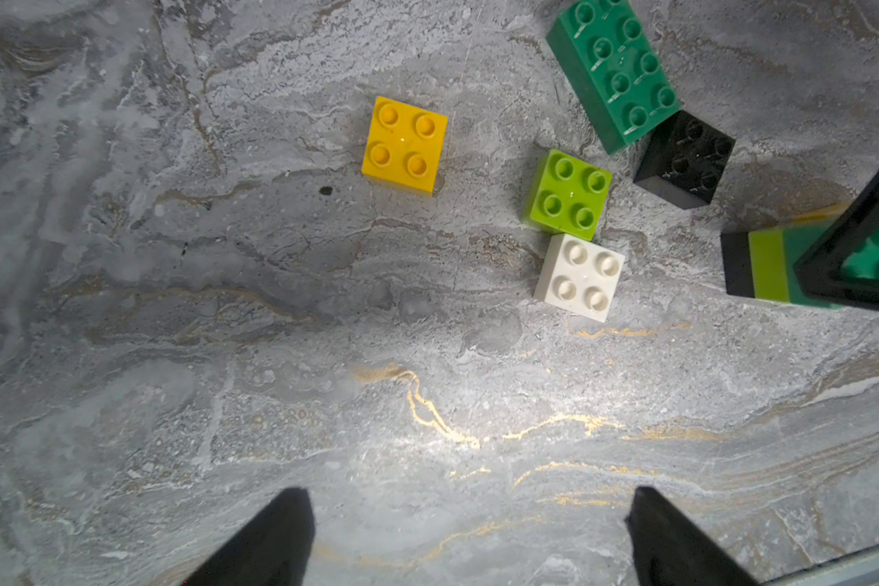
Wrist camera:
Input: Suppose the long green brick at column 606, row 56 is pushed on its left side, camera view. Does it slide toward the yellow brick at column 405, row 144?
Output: no
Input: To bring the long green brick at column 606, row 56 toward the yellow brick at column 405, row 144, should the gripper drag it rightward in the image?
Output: no
